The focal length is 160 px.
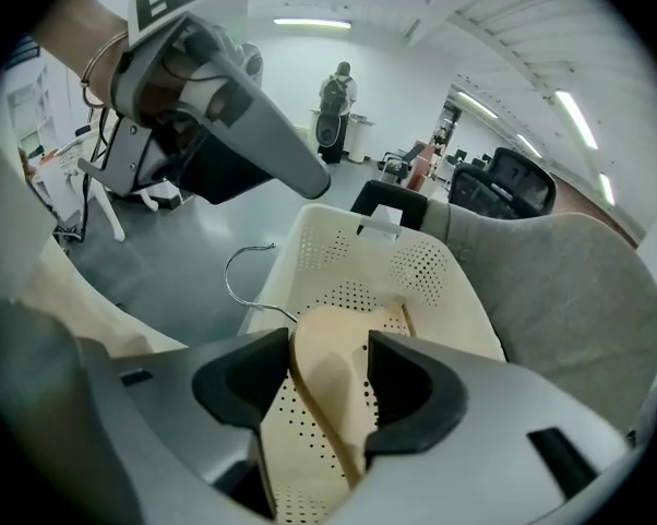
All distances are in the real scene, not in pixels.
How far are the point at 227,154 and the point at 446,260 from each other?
31.3 centimetres

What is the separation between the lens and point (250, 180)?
0.100 meters

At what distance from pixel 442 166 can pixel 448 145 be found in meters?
0.692

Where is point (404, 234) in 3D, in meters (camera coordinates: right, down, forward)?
(0.125, -0.046, 0.253)

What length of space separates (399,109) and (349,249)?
3562 mm

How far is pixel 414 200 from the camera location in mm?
246

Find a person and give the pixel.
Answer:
(343, 71)

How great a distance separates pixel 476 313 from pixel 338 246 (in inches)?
8.99

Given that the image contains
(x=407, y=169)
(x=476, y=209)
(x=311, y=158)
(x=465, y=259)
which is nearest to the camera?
(x=311, y=158)

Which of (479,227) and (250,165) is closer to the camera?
(250,165)

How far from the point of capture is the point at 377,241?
0.266 m

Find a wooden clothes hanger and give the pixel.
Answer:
[332,381]

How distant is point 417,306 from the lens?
289mm

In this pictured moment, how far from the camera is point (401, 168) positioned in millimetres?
2415

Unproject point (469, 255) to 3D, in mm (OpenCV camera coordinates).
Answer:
(251, -9, 240)

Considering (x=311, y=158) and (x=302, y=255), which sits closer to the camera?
(x=311, y=158)

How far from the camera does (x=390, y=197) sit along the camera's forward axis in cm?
24.9

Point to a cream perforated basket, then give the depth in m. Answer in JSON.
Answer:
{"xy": [310, 233], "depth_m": 0.252}

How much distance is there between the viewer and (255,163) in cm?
7.7

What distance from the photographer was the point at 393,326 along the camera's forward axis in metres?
0.294
